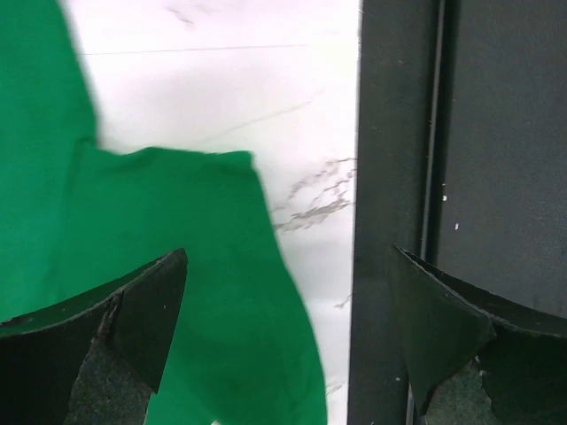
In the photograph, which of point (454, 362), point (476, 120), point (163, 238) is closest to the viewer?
point (454, 362)

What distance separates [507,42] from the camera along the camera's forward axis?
0.468 ft

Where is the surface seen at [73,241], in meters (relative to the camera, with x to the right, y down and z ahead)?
(-0.112, 0.014, 0.180)

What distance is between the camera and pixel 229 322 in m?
0.183

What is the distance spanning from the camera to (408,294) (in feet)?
0.396

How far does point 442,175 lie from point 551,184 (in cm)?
4.7

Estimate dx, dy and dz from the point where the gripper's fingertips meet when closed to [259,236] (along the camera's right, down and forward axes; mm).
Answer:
(-13, -7, 23)

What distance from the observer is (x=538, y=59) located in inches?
5.62

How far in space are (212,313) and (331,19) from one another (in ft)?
0.503

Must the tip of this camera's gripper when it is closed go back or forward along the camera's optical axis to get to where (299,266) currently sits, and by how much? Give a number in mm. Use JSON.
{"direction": "forward", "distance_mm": 28}

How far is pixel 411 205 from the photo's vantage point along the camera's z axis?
16.8cm

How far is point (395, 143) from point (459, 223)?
0.159ft

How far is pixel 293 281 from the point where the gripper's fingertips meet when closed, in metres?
0.034

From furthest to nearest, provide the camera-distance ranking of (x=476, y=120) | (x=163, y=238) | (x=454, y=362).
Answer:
1. (x=163, y=238)
2. (x=476, y=120)
3. (x=454, y=362)

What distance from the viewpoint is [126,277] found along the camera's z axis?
0.109m

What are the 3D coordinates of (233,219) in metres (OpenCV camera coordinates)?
(-0.027, 0.003, 0.170)

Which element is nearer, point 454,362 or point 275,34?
point 454,362

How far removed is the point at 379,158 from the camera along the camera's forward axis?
0.537ft

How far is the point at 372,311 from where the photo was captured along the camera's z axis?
0.601ft

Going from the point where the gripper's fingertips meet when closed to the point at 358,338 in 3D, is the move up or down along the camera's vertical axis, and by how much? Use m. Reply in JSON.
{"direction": "down", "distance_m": 0.049}

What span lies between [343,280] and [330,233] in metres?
0.026

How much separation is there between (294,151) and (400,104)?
0.052 meters

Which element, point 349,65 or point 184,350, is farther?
point 184,350

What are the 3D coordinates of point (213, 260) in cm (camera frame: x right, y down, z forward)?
(-3.8, 2.4, 17.6)

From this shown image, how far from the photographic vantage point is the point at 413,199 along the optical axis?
16.7cm

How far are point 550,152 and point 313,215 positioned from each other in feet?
0.355

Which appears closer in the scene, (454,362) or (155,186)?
(454,362)
